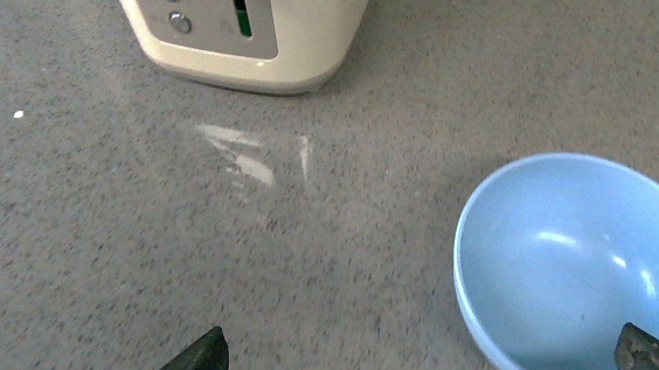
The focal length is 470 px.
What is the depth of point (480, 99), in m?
0.346
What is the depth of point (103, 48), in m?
0.356
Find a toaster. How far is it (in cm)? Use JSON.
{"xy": [250, 23], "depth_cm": 26.4}
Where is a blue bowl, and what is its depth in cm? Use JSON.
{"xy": [575, 248], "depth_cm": 26.8}
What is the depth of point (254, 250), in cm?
27.3
